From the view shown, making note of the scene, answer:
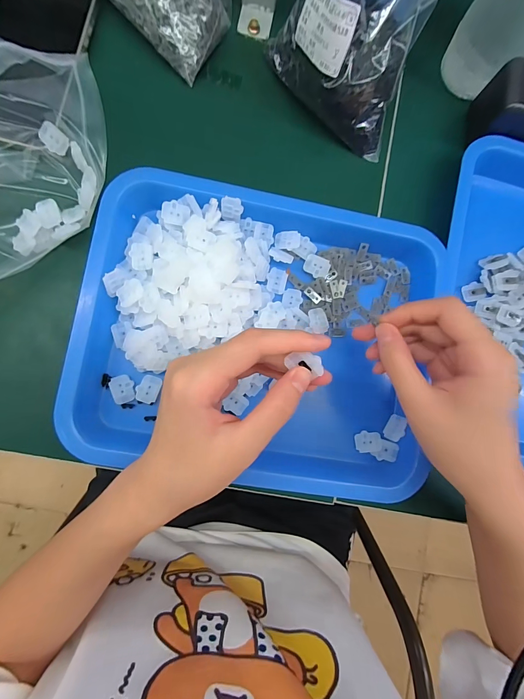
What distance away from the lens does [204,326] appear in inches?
9.40

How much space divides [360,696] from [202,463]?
0.816 ft

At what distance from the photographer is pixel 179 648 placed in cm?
26.7

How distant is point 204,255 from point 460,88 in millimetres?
312

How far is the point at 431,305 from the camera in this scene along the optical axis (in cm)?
19.5

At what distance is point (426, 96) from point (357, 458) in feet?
1.250

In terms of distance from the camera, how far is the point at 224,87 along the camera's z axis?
0.959 ft

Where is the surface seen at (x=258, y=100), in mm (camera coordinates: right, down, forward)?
(-3, -231, 297)

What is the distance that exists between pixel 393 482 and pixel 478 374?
0.401 feet

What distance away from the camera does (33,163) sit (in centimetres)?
26.1

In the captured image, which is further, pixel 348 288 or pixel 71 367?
pixel 348 288

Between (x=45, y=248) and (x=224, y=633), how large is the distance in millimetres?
362

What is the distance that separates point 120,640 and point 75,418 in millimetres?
196

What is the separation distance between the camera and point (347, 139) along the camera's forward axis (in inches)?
11.38

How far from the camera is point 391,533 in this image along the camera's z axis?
3.461 ft

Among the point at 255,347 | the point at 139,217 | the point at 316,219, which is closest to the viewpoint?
the point at 255,347

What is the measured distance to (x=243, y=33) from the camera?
0.979ft

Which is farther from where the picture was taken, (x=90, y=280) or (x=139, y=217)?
(x=139, y=217)

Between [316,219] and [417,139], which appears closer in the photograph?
[316,219]

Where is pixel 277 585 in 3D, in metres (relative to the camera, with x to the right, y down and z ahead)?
(0.018, 0.268, 0.366)

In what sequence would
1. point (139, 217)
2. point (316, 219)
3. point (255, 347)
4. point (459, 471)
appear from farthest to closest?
point (316, 219)
point (139, 217)
point (459, 471)
point (255, 347)

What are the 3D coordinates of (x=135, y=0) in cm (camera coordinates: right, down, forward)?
(-10.2, -28.1, 25.9)

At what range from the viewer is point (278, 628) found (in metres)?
0.319
